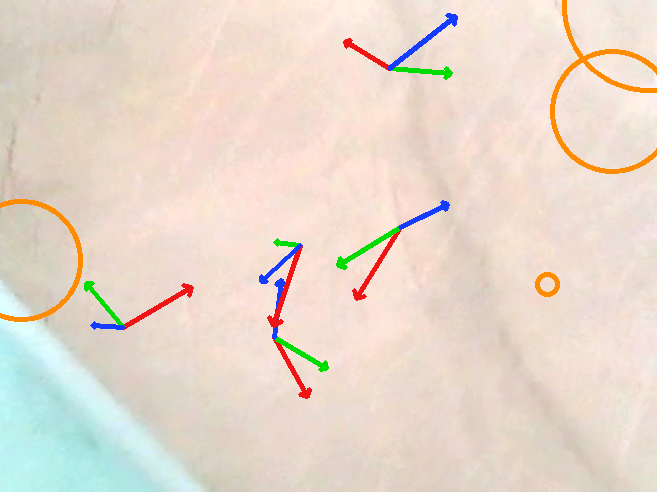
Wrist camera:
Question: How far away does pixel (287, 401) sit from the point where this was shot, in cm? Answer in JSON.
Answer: {"estimate_cm": 19}

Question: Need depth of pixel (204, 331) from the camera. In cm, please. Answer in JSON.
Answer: {"estimate_cm": 19}

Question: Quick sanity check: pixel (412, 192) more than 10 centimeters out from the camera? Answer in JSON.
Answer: {"estimate": true}

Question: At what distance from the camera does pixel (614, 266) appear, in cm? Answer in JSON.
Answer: {"estimate_cm": 22}

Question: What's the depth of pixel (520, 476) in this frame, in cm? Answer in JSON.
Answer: {"estimate_cm": 19}

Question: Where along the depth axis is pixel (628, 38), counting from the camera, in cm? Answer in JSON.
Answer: {"estimate_cm": 24}

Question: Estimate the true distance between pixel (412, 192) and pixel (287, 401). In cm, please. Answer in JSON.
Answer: {"estimate_cm": 6}

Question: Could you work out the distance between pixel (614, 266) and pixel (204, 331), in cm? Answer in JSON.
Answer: {"estimate_cm": 10}

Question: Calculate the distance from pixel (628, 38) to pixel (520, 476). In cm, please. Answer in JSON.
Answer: {"estimate_cm": 13}

